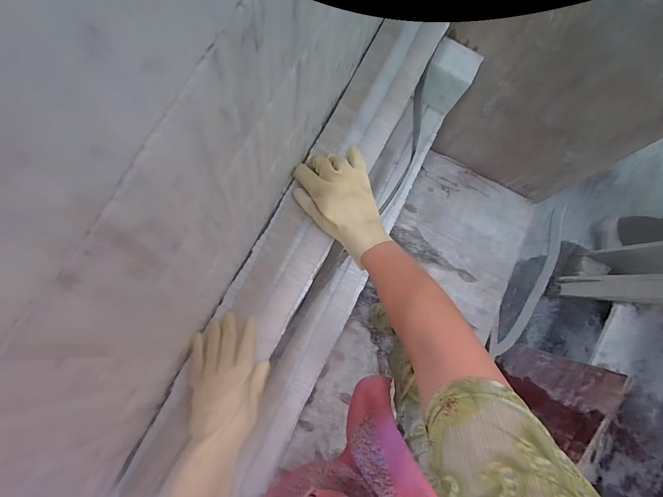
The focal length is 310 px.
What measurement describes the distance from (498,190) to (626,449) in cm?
76.8

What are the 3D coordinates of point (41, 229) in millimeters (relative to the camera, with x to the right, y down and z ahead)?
(-118, -8, 127)

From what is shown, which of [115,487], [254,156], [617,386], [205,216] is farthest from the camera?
[617,386]

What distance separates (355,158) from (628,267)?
1145 mm

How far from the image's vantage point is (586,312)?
1102 mm

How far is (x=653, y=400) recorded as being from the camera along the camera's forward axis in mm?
816

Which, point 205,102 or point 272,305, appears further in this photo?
point 272,305

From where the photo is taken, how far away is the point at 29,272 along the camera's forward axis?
133 mm

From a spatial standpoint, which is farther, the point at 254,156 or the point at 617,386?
the point at 617,386

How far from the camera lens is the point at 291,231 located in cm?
47.4

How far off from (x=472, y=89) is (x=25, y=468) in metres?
0.935

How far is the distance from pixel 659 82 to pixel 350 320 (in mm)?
800

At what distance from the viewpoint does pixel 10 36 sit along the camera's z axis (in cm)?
8.7

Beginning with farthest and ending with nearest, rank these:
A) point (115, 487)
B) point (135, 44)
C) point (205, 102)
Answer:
point (115, 487) → point (205, 102) → point (135, 44)

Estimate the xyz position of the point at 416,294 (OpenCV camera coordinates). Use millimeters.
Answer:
(84, 45, 306)

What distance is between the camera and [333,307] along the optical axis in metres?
0.668

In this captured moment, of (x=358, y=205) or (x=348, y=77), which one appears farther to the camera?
(x=348, y=77)

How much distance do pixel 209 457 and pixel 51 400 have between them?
23.6 centimetres

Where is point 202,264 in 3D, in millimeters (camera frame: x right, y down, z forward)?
(-137, 17, 332)

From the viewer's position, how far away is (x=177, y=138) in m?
0.180

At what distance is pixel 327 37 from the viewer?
0.326 m

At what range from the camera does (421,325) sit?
289mm

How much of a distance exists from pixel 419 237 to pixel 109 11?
87.3 cm
